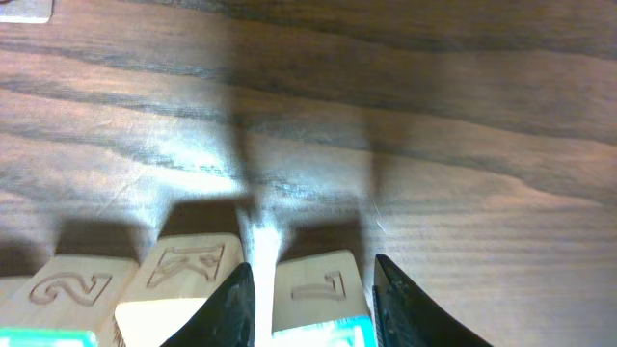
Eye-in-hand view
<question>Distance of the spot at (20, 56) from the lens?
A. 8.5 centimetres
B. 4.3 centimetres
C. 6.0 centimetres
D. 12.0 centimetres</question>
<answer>A.</answer>
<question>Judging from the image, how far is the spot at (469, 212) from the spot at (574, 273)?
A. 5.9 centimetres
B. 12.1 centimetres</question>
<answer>A.</answer>
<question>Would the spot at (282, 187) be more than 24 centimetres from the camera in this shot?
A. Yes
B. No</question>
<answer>B.</answer>
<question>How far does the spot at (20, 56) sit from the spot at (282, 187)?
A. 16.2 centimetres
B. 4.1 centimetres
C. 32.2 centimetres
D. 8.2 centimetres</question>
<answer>D.</answer>
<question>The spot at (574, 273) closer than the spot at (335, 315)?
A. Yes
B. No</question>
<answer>B.</answer>
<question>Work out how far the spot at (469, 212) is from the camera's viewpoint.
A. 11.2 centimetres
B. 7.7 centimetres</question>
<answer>A.</answer>
